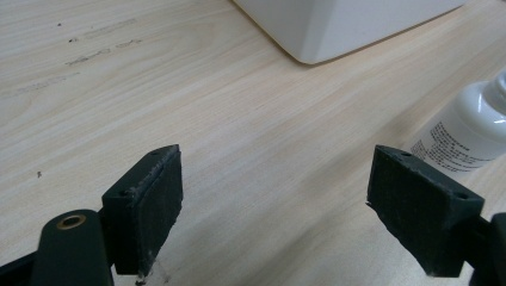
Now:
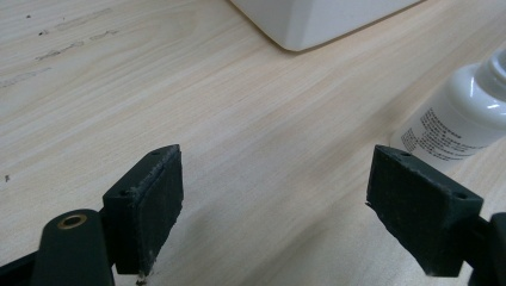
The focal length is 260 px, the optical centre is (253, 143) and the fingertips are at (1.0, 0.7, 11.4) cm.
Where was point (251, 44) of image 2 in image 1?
[267, 56]
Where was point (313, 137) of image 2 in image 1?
[326, 146]
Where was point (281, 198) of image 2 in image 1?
[295, 202]
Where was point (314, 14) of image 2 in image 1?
[329, 30]
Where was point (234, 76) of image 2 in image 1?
[251, 86]
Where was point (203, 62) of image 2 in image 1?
[222, 72]
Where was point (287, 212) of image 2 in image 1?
[299, 215]
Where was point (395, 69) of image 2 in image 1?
[405, 84]
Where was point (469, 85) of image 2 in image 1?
[477, 101]
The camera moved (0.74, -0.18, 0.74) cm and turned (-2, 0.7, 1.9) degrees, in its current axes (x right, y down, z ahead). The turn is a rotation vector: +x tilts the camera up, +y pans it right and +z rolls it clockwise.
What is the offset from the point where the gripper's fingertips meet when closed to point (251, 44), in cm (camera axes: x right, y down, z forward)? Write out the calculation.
Same point in image 1: (267, 56)
Lens distortion: small
Without the rotation = (267, 56) rotated by (2, -0.7, -1.9) degrees = (261, 45)
Shift in x = 261 − 251 = 10 px
Pixels from centre = 261 − 253 = 8 px
Depth = (focal length × move right − pixels from centre × move ahead) ÷ shift = (260 × 0.74 − 8 × 0.74) ÷ 10 = (192.4 − 5.92) ÷ 10 = 186.48 ÷ 10 = 18.6 cm
Right of the camera = (x − centre x) × depth ÷ focal length = (251 − 253) × 18.6 ÷ 260 = -0.1 cm
Down from the camera = (y − centre y) × depth ÷ focal length = (44 − 143) × 18.6 ÷ 260 = -7.1 cm
Offset = (right, down, depth) − fingertips = (-0.1, -7.1, 18.6) − (1.0, 0.7, 11.4) = (-1.1, -7.8, 7.2) cm
Between the fingers? no
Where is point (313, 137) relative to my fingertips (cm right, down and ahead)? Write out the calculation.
Same point in image 1: (326, 146)
Lens distortion: small
Without the rotation = (326, 146) rotated by (2, -0.7, -1.9) degrees = (323, 135)
Shift in x = 323 − 313 = 10 px
Pixels from centre = 323 − 253 = 70 px
Depth = (focal length × move right − pixels from centre × move ahead) ÷ shift = (260 × 0.74 − 70 × 0.74) ÷ 10 = (192.4 − 51.8) ÷ 10 = 140.6 ÷ 10 = 14.1 cm
Right of the camera = (x − centre x) × depth ÷ focal length = (313 − 253) × 14.1 ÷ 260 = 3.3 cm
Down from the camera = (y − centre y) × depth ÷ focal length = (137 − 143) × 14.1 ÷ 260 = -0.3 cm
Offset = (right, down, depth) − fingertips = (3.3, -0.3, 14.1) − (1.0, 0.7, 11.4) = (2.3, -1.0, 2.7) cm
Between the fingers? no
